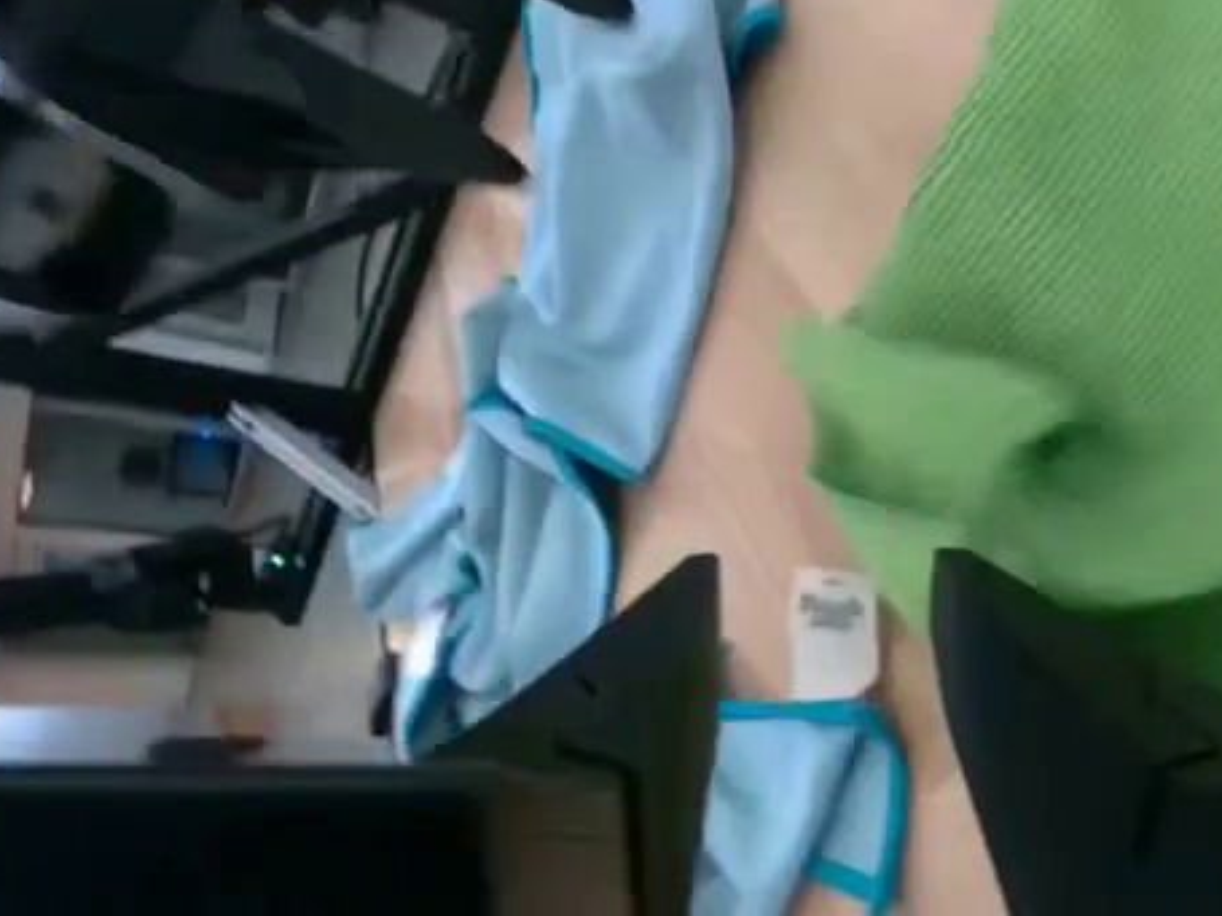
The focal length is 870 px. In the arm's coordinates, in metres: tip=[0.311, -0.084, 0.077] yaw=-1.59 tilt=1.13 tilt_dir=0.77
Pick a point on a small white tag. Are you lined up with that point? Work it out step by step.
Small white tag: pixel (833, 632)
Where the gripper would land if lowered straight down: (1156, 624)
Error right in the image ~ -0.088 m
Error up in the image ~ 0.006 m
Image right, in the arm's axes = (cos(yaw), sin(yaw)) = (cos(-1.59), sin(-1.59)) = (-0.019, -1.000)
Image up, in the arm's axes = (-sin(yaw), cos(yaw)) = (1.000, -0.019)
Move = error right * image right + error up * image up = -0.088 * (-0.019, -1.000) + 0.006 * (1.000, -0.019) = (0.008, 0.088) m
New position = tip + move = (0.311, -0.084) + (0.008, 0.088) = (0.319, 0.004) m
Length of the move = sqrt(0.008**2 + 0.088**2) = 0.088 m
Lined up (within 0.02 m)? 0.088 >= 0.02, so no
